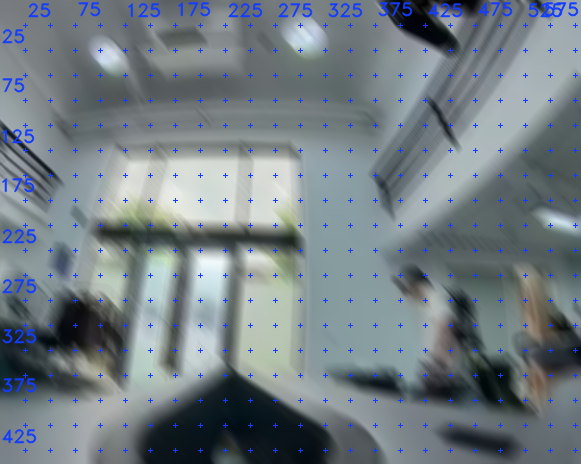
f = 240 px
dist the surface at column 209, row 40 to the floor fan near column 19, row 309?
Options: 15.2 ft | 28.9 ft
15.2 ft
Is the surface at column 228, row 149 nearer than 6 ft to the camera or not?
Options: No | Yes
No
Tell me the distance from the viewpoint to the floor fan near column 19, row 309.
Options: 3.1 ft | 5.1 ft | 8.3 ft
5.1 ft
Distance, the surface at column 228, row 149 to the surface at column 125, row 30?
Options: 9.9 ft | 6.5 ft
9.9 ft
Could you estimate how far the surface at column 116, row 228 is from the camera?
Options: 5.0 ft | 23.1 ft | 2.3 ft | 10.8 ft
10.8 ft
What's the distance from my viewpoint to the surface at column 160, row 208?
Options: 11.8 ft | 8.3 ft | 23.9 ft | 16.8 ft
11.8 ft
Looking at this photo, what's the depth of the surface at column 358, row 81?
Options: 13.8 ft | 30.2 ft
13.8 ft
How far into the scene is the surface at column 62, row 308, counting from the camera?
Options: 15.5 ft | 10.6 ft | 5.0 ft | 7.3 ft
7.3 ft
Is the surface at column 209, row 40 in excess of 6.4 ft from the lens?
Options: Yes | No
Yes
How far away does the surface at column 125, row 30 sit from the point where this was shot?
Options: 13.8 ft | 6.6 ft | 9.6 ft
9.6 ft
